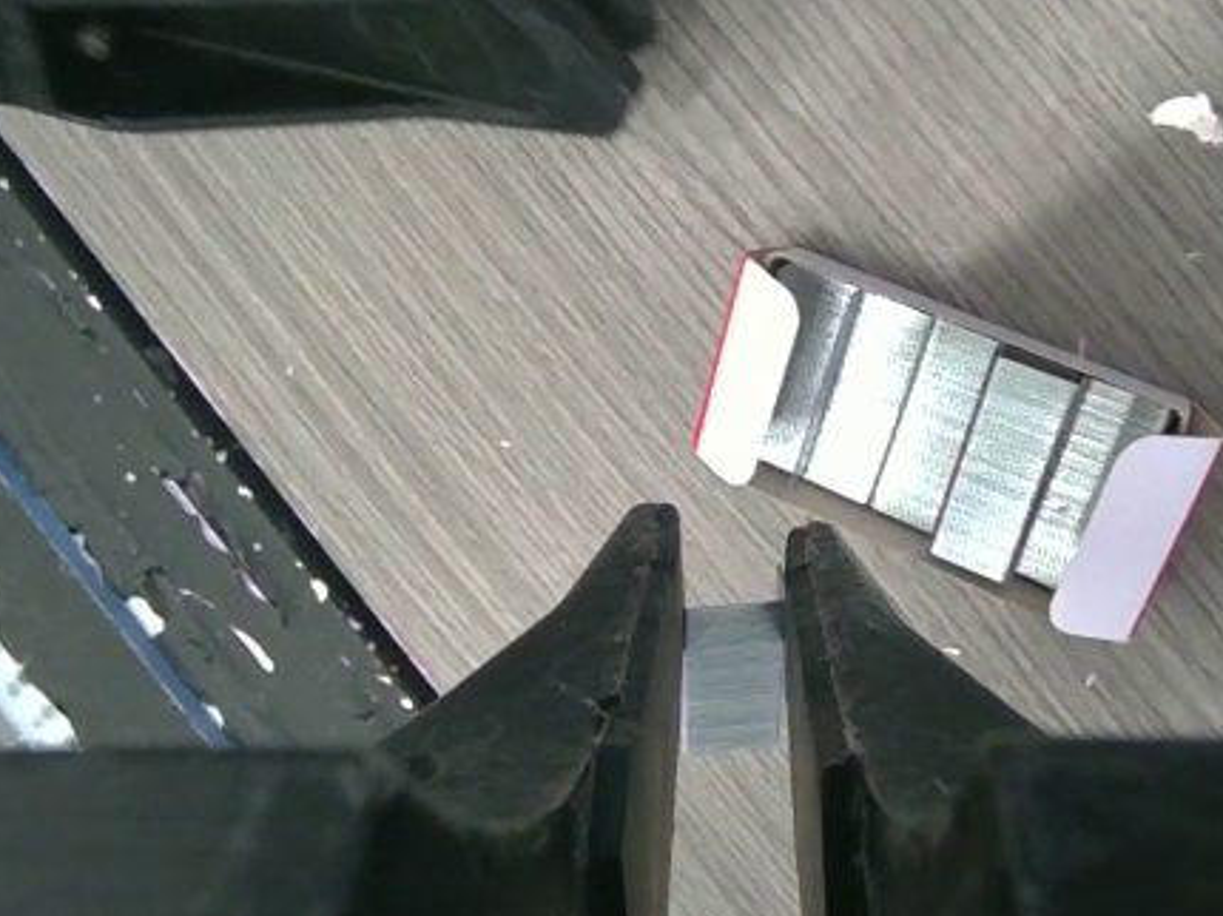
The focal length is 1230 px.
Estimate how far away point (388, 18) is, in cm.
16.5
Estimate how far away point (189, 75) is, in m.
0.167
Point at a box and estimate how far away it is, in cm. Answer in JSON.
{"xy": [1096, 448], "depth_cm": 18.0}
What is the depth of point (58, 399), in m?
0.286
